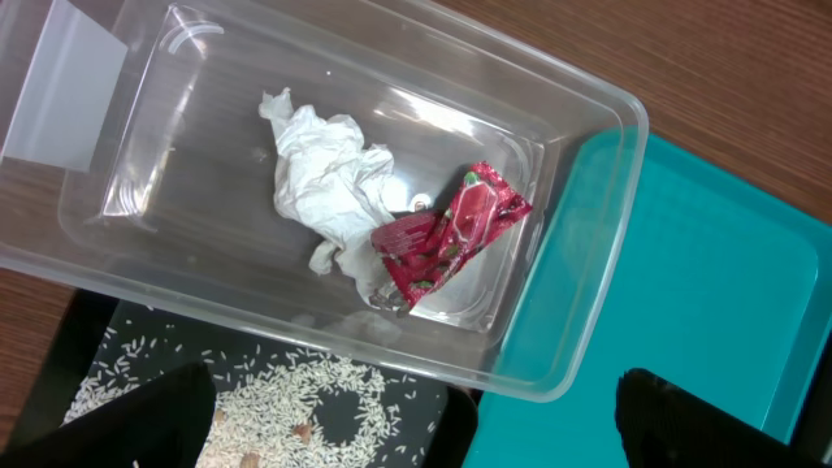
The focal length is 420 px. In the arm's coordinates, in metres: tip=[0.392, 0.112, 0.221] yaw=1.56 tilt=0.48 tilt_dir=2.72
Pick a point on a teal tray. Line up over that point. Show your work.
Teal tray: pixel (715, 317)
Spot straight below the gripper: (356, 278)
Error right in the image ≈ 0.329 m
Error up in the image ≈ -0.044 m
Image right, in the arm's axes = (cos(yaw), sin(yaw)) = (cos(1.56), sin(1.56)) = (0.011, 1.000)
Image up, in the arm's axes = (-sin(yaw), cos(yaw)) = (-1.000, 0.011)
Move = error right * image right + error up * image up = 0.329 * (0.011, 1.000) + (-0.044) * (-1.000, 0.011) = (0.048, 0.329) m
Goal = tip + move = (0.392, 0.112) + (0.048, 0.329) = (0.440, 0.441) m
Distance to move = sqrt(0.048^2 + 0.329^2) = 0.332 m
Lined up to begin with (within 0.02 m)? 0.332 >= 0.02, so no
